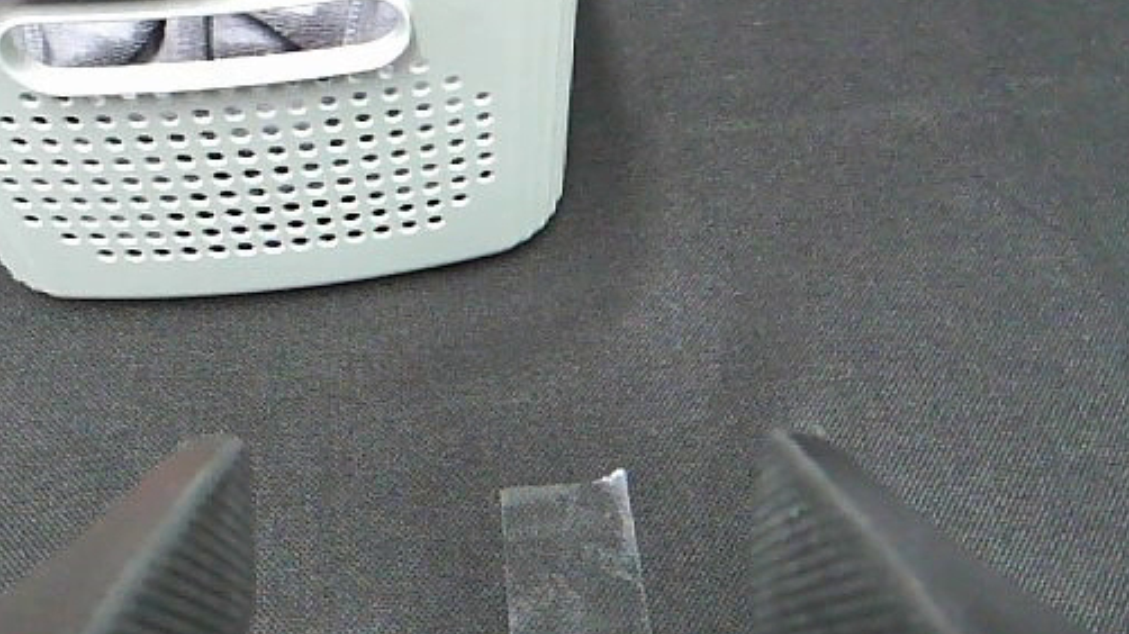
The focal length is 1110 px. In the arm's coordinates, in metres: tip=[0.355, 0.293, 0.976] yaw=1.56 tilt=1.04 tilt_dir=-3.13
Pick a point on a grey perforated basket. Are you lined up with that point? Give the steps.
Grey perforated basket: pixel (277, 160)
Where the gripper would land if lowered straight down: below the image
Offset right in the image ≈ -0.075 m
Offset up in the image ≈ 0.196 m
Image right, in the arm's axes = (cos(yaw), sin(yaw)) = (cos(1.56), sin(1.56)) = (0.011, 1.000)
Image up, in the arm's axes = (-sin(yaw), cos(yaw)) = (-1.000, 0.011)
Move = offset right × image right + offset up × image up = -0.075 × (0.011, 1.000) + 0.196 × (-1.000, 0.011) = (-0.197, -0.073) m
Goal = tip + move = (0.355, 0.293) + (-0.197, -0.073) = (0.158, 0.220) m
Distance to move = √((-0.197)² + (-0.073)²) = 0.210 m
Lined up (within 0.02 m)? 0.210 ≥ 0.02, so no
